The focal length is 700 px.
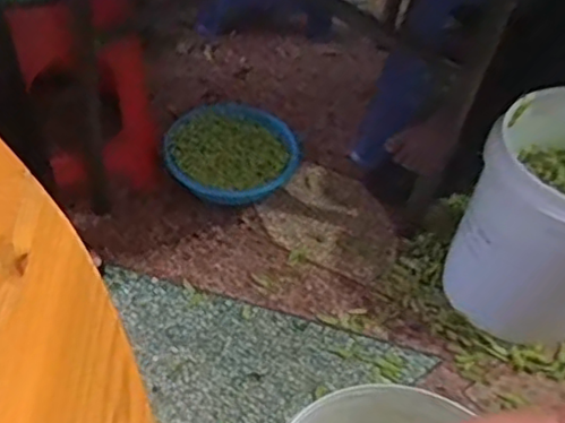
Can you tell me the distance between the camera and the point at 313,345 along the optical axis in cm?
133.4

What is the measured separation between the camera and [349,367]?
4.319ft

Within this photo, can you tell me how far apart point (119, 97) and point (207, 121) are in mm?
266

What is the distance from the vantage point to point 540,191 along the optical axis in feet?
3.88

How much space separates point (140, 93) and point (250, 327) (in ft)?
1.70

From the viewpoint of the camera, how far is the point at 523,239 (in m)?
1.27

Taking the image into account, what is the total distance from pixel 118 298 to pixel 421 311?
590 millimetres

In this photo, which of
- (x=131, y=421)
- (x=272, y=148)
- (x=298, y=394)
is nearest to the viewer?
(x=131, y=421)

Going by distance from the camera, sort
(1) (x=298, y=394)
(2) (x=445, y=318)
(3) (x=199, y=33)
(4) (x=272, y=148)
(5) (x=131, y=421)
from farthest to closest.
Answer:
(3) (x=199, y=33) > (4) (x=272, y=148) > (2) (x=445, y=318) > (1) (x=298, y=394) > (5) (x=131, y=421)

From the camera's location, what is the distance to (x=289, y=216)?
1547mm

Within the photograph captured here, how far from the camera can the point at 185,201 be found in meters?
1.50

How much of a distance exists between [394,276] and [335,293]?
0.13 m

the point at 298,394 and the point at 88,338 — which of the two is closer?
the point at 88,338

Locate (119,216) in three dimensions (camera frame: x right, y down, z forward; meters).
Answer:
(-0.340, 0.010, 1.433)

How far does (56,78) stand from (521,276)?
2.976 ft

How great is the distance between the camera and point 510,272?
135.4 centimetres

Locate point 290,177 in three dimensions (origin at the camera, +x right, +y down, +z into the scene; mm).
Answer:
(11, -73, 1591)

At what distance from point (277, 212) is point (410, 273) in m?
0.30

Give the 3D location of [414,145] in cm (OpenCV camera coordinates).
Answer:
(31.8, -15.9, 187.8)

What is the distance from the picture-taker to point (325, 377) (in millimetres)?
1287

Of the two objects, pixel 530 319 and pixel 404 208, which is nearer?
pixel 530 319

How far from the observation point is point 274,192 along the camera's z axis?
1.55 m
